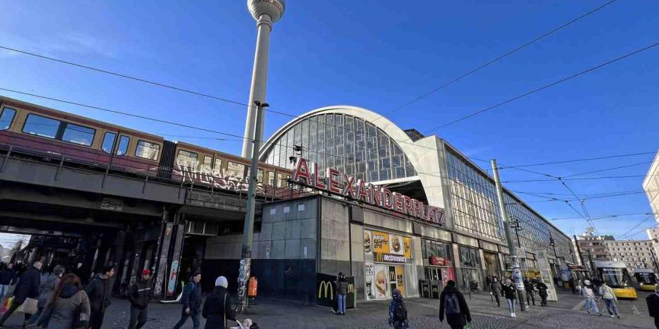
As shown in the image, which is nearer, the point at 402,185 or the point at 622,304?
the point at 622,304

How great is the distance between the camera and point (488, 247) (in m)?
42.4

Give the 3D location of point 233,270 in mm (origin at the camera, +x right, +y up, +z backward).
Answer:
(-7004, -7704, -22637)

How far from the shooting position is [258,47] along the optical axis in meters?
56.5

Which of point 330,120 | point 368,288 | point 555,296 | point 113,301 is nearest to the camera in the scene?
point 113,301

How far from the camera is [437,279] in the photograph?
1068 inches

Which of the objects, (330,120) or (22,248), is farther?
(22,248)

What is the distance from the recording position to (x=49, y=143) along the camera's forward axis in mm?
16410

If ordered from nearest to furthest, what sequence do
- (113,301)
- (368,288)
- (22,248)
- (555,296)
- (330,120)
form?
(113,301), (368,288), (555,296), (330,120), (22,248)

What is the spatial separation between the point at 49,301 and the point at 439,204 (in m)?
36.7

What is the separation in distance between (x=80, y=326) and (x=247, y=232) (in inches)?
336

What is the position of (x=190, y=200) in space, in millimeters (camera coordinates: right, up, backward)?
(-9027, -2363, -19855)

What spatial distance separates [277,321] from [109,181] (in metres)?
12.9

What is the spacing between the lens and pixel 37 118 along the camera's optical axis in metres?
16.3

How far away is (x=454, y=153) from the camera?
44387 millimetres

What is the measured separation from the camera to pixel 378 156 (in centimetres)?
4375

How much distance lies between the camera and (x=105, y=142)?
18.2 metres

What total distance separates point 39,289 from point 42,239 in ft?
170

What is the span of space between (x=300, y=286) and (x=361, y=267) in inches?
185

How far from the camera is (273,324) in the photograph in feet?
38.2

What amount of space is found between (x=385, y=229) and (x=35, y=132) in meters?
22.6

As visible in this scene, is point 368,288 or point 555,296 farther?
point 555,296

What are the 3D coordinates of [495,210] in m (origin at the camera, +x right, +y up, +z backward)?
(26.23, -7.37, -52.21)
